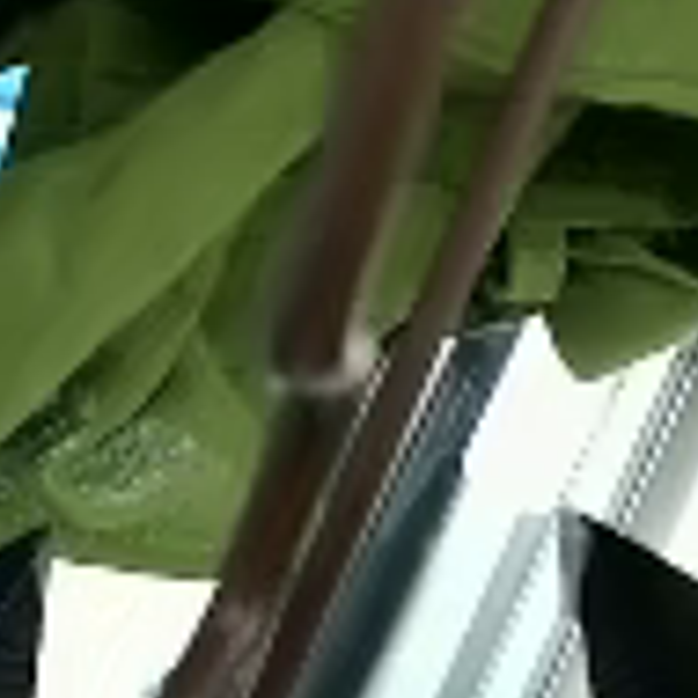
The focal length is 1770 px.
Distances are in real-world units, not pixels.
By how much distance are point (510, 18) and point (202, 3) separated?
50mm

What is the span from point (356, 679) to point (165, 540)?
76 millimetres

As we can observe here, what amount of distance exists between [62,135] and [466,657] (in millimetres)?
124

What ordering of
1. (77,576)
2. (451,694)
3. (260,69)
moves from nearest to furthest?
(451,694), (260,69), (77,576)

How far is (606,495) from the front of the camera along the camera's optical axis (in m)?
0.35

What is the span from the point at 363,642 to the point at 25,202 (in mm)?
142

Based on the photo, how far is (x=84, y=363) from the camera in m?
0.25

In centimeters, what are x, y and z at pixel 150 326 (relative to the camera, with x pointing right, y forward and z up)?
(-2.8, 25.2, 0.3)

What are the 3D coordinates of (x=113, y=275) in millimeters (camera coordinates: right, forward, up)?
(-29, 220, 9)

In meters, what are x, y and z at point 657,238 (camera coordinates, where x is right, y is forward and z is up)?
(0.048, 0.280, 0.017)

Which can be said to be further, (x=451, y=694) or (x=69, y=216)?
(x=69, y=216)

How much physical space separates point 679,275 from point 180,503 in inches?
3.36

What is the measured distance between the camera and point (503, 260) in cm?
27.3

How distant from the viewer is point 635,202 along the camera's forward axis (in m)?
0.27

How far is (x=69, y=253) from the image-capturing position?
220mm

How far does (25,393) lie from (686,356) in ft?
0.56

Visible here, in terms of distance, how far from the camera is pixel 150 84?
24.1cm

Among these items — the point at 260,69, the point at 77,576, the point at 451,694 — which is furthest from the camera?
the point at 77,576

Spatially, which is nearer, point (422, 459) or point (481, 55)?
point (481, 55)

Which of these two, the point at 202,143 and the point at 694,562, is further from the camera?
the point at 694,562

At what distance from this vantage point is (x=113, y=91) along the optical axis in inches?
9.56

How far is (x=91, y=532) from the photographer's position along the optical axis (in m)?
0.27

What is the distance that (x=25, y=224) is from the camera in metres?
0.22
